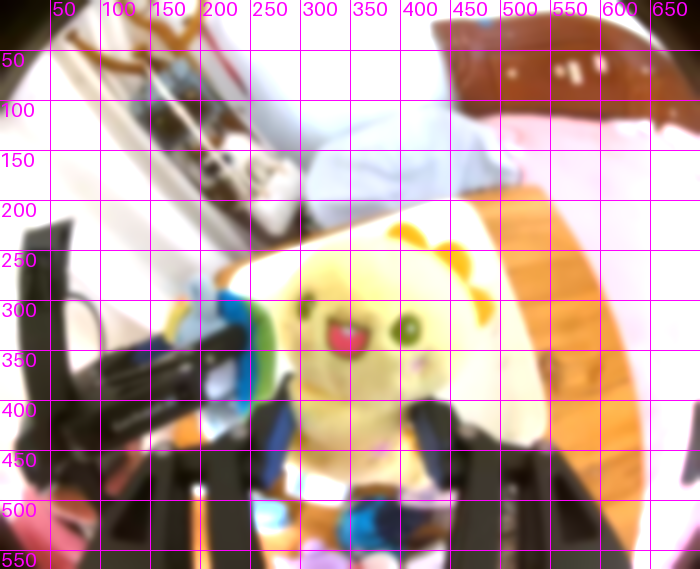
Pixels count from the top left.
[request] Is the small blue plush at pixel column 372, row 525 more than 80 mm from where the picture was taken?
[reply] Yes.
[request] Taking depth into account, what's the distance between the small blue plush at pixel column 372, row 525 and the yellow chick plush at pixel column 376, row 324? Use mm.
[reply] 215
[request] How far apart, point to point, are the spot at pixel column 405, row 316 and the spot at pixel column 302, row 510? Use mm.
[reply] 288
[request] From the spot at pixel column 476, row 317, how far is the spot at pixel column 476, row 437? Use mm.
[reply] 39
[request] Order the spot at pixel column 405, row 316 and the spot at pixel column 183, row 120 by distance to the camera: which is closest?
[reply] spot at pixel column 405, row 316
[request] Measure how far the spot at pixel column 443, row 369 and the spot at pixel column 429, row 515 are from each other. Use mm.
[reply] 207
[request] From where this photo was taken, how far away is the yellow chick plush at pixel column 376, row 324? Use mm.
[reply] 78
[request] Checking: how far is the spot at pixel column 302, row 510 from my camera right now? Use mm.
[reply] 237
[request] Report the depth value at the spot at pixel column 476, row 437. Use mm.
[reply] 67
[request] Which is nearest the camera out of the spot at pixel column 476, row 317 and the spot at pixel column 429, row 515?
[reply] spot at pixel column 476, row 317
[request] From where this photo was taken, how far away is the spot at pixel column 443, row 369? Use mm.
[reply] 80
